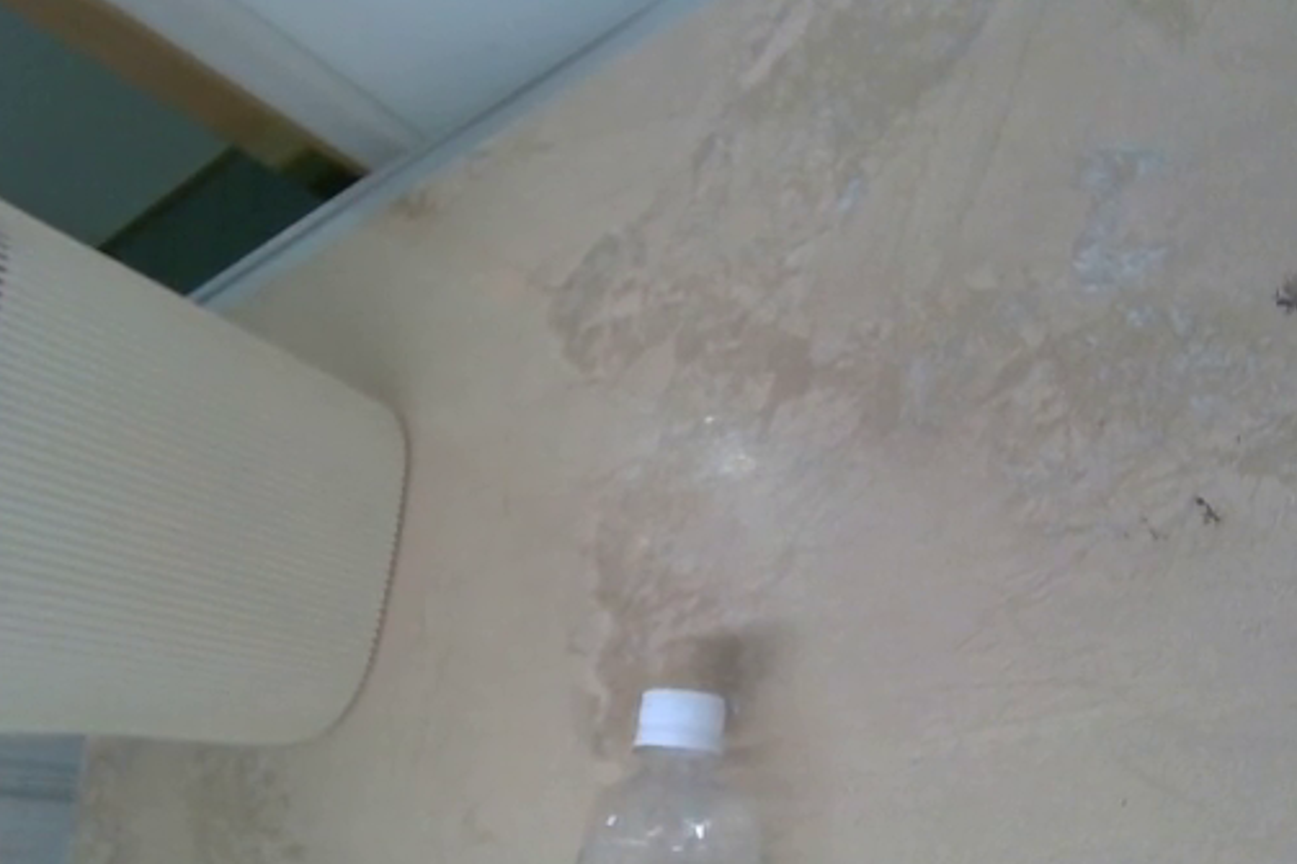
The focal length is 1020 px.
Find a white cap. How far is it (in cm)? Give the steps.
Position in the image: (674, 718)
Edges: (640, 716), (722, 724)
Apparent size = sqrt((722 - 640)^2 + (724 - 716)^2) = 82 px
Physical size ≈ 2.9 cm
Distance = focal length * physical size / apparent size = 1020 * 2.9 / 82 = 36.1 cm
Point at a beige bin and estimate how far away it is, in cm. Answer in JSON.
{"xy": [181, 499], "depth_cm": 44.4}
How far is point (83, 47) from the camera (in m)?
0.649
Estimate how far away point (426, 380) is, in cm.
57.1
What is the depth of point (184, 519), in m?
0.445
